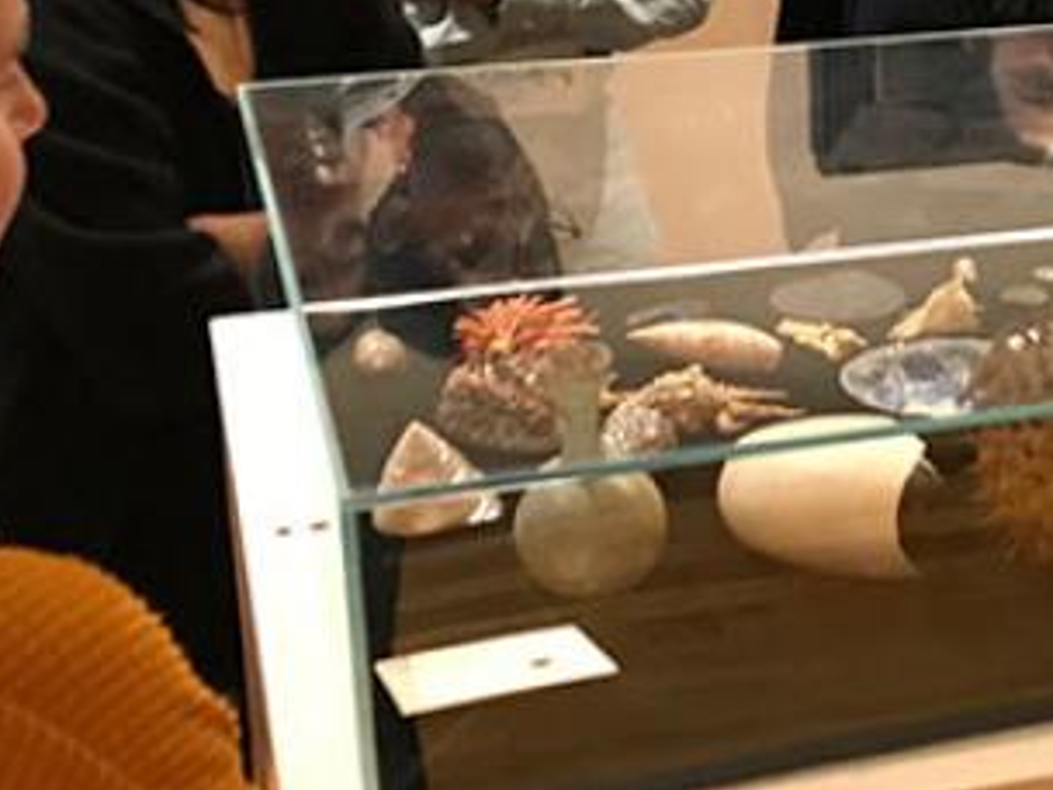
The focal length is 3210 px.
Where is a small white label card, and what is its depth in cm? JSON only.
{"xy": [493, 670], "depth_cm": 176.2}
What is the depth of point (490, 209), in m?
2.113
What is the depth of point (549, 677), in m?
1.771
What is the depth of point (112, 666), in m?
1.493
